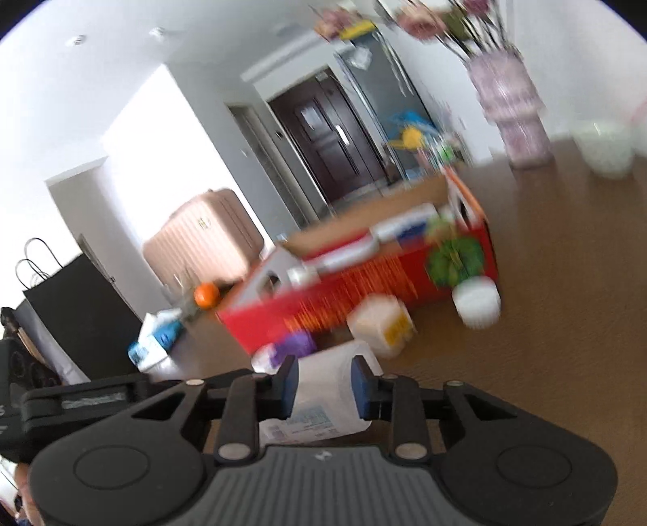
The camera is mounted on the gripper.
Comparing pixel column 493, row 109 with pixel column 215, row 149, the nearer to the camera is pixel column 493, row 109.
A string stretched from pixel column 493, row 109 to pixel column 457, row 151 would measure 158 centimeters.
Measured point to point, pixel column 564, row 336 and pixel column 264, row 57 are 495 centimeters apart.
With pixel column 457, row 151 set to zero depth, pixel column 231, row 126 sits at 128 centimeters.
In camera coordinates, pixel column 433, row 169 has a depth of 221 centimeters.
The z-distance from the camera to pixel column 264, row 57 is 344 centimeters.
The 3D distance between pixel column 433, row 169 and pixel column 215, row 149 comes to 207 centimeters.
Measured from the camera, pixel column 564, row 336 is 17 centimeters away.
